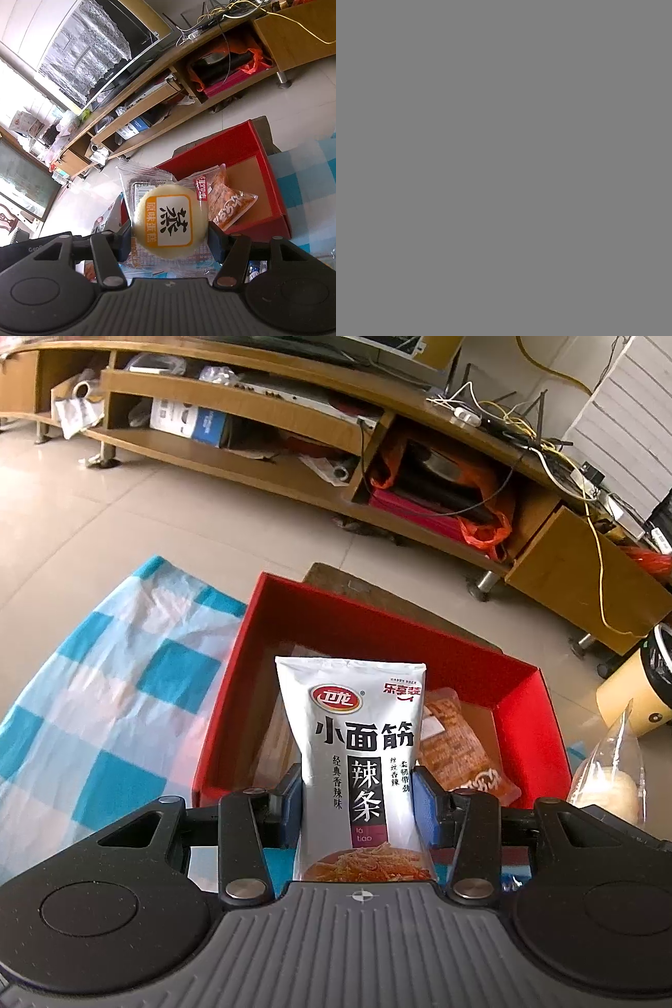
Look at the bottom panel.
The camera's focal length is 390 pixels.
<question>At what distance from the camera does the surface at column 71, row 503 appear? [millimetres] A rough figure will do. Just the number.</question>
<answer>735</answer>
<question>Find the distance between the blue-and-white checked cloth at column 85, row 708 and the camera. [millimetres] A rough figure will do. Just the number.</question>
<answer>246</answer>
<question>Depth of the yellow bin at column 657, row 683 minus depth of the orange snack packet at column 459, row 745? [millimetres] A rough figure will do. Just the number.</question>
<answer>400</answer>
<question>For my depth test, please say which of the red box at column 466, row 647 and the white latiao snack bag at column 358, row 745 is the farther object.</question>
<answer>red box</answer>
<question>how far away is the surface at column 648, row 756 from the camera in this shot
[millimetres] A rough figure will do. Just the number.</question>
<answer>871</answer>
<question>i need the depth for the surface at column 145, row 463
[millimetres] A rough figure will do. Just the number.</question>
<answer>889</answer>
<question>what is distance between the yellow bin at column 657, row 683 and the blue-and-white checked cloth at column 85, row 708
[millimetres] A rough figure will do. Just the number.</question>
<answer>1083</answer>
